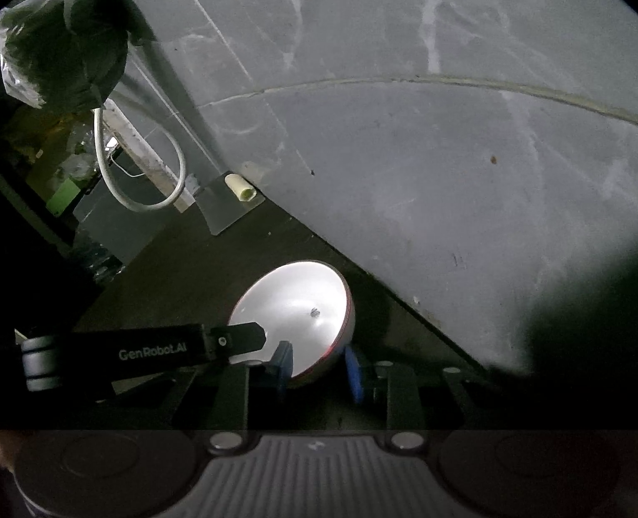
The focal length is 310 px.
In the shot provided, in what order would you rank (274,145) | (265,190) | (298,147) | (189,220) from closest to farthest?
1. (298,147)
2. (274,145)
3. (265,190)
4. (189,220)

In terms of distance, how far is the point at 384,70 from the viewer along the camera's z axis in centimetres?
6.4

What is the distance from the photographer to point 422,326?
174 millimetres

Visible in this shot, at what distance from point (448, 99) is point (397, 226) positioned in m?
0.075

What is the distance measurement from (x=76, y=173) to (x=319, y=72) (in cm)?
204.3

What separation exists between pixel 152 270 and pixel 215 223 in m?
0.129

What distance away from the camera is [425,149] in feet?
0.250

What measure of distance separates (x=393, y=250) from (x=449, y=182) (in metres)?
0.077

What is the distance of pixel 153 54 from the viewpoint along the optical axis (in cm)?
27.7

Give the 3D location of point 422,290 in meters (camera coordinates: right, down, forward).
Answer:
(0.055, 0.017, 0.156)

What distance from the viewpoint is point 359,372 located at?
0.102 metres

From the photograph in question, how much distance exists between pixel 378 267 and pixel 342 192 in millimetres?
63

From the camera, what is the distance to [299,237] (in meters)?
0.288

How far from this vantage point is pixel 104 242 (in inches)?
38.04

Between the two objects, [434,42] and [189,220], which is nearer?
[434,42]

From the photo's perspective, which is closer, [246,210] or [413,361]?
[413,361]

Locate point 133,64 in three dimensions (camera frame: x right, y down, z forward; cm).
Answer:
(-39.0, -41.9, 47.1)

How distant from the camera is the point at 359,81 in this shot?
0.247 feet

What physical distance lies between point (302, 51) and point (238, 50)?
5.4 centimetres

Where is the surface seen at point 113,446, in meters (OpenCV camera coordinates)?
(-0.041, 0.037, 0.043)

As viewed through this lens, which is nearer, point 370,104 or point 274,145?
point 370,104

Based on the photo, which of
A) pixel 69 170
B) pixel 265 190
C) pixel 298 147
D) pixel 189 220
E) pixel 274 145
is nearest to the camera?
pixel 298 147

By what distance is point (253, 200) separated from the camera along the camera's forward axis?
38.2 centimetres
